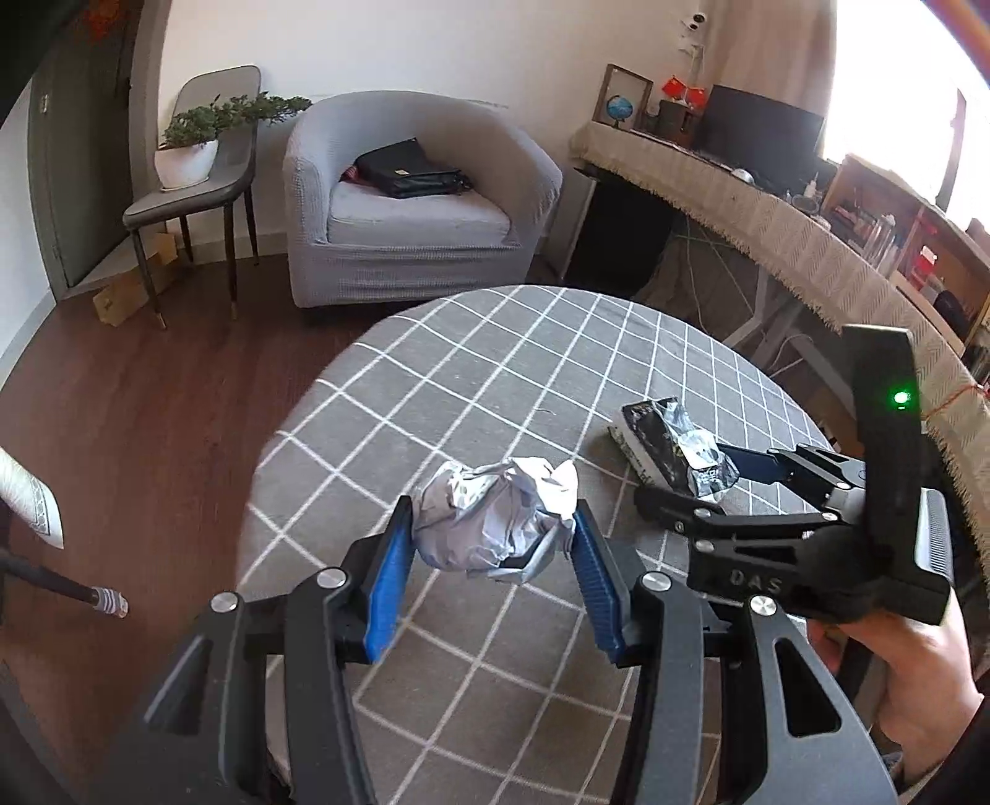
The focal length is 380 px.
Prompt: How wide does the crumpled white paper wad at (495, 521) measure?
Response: Roughly 3.2 cm

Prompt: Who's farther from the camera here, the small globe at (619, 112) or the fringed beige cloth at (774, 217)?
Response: The small globe

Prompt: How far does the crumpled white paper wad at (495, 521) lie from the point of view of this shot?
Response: Roughly 9.6 cm

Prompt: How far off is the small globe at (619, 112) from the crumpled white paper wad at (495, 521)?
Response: Roughly 170.9 cm

